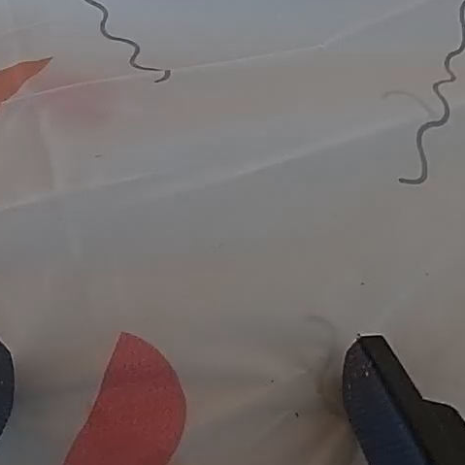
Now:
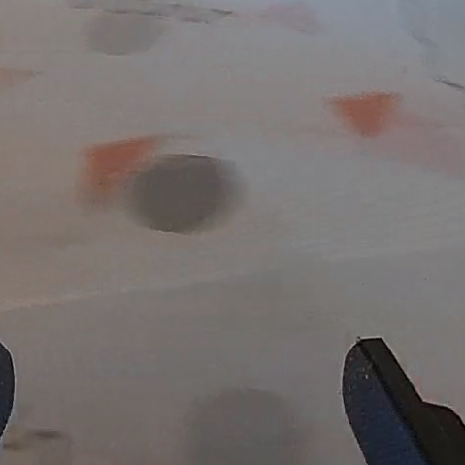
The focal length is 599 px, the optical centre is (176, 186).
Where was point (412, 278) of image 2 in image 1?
[24, 240]
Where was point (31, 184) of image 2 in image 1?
out of view
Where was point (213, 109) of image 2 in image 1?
out of view
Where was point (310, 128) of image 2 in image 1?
out of view
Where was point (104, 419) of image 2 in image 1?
out of view
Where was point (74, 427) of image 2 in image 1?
out of view
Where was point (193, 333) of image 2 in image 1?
out of view
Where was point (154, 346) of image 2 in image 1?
out of view
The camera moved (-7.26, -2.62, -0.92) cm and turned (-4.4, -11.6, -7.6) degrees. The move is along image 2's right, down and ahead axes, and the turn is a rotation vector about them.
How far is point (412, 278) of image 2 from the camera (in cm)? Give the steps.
Match in image 1: (24, 240)
Lens distortion: too large to triangulate
Estimated depth ≈ 15.3 cm
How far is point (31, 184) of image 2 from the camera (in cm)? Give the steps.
Match in image 1: out of view, so can't triangulate
Estimated depth ≈ 18.7 cm
